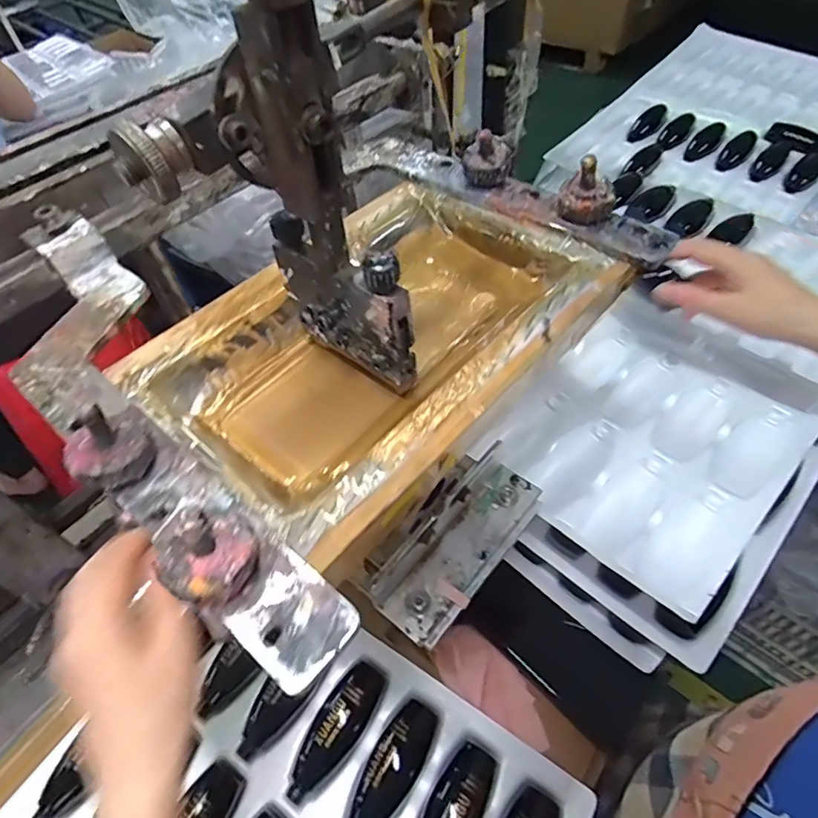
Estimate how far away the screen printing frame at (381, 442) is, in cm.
28.5
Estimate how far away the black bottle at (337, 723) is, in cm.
40.3
